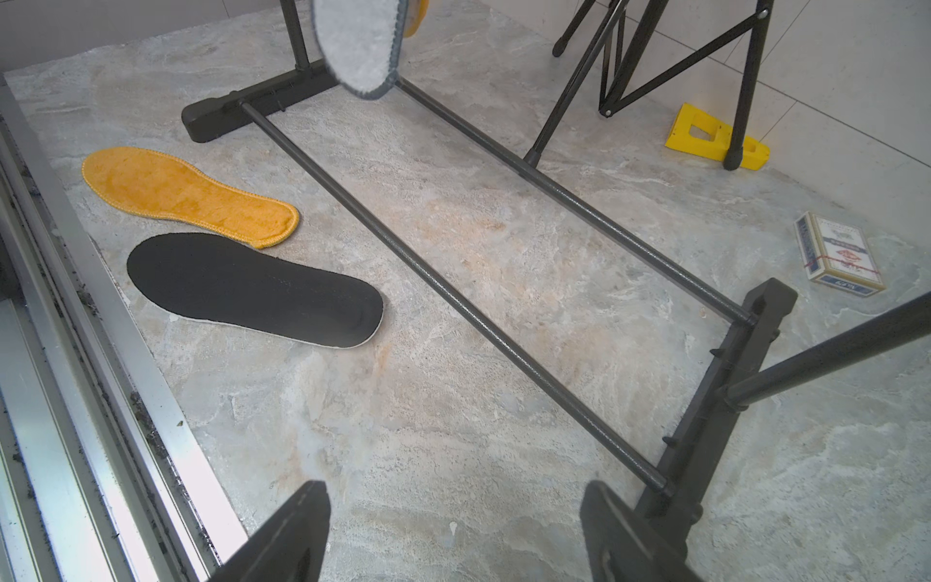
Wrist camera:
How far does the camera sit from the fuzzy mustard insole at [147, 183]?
Estimated at 34.1 cm.
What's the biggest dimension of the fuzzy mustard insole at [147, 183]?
24.3 cm.
